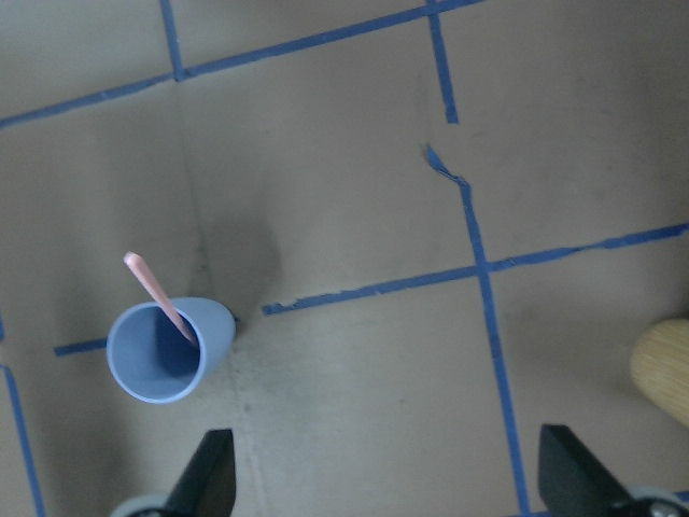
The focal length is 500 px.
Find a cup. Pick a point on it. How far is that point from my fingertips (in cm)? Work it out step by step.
Where the fingertips would meet: at (384, 442), depth ≈ 16.0 cm
Cup: at (156, 365), depth ≈ 43.5 cm
Ahead = object depth - fingertip depth = 43.5 - 16.0 = 27.5 cm
Right of the fingertips ≈ -18.1 cm
Down from the fingertips ≈ 3.7 cm
Total distance = √(ahead² + right² + down²) = √(27.5² + (-18.1)² + 3.7²) = 33.1 cm
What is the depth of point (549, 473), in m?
0.138
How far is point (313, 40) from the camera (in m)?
0.462
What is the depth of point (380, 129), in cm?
46.0
